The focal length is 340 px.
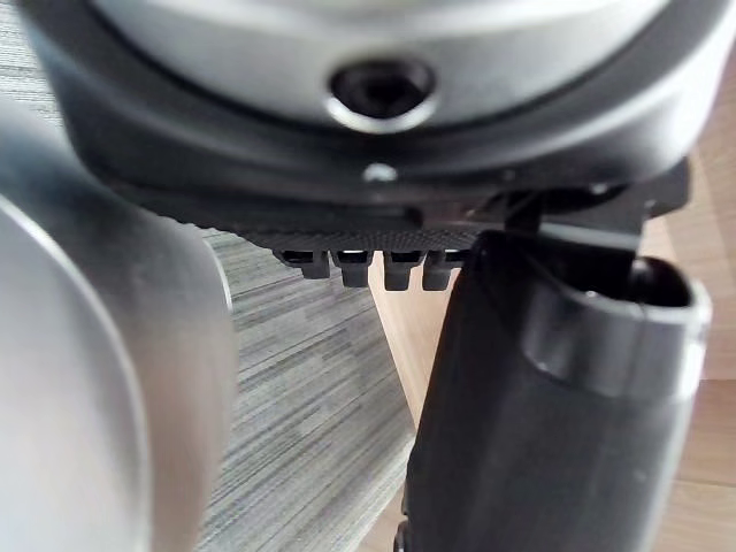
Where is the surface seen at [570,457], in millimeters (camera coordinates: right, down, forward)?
(27, 23, 50)

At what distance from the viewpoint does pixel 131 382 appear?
0.078 metres

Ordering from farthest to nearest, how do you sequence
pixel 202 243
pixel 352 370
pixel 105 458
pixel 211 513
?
pixel 352 370, pixel 211 513, pixel 202 243, pixel 105 458

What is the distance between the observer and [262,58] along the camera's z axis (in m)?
0.042

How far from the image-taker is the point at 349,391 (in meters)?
0.829

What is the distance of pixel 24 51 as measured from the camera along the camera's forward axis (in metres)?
0.484

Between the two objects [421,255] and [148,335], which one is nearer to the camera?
[148,335]

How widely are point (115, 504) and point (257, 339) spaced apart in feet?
2.099

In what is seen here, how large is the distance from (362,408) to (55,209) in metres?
0.833

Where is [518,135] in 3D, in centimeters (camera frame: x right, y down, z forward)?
(1.9, -2.2, 4.7)

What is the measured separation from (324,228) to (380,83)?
33 millimetres

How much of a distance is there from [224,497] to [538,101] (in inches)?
29.13

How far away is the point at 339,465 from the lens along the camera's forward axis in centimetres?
78.3

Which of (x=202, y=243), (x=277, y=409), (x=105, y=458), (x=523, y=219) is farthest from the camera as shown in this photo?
(x=277, y=409)

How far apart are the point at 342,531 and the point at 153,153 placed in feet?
2.937

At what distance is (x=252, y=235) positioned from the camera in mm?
81

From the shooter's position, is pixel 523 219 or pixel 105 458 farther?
pixel 105 458

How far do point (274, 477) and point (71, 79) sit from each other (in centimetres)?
75.7

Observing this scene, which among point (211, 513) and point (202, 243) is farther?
point (211, 513)

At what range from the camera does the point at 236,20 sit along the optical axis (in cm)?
3.9

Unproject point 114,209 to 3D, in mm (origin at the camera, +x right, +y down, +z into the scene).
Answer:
(-63, -21, 82)

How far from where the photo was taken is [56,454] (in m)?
0.074

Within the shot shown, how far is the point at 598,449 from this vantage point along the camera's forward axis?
0.049 m
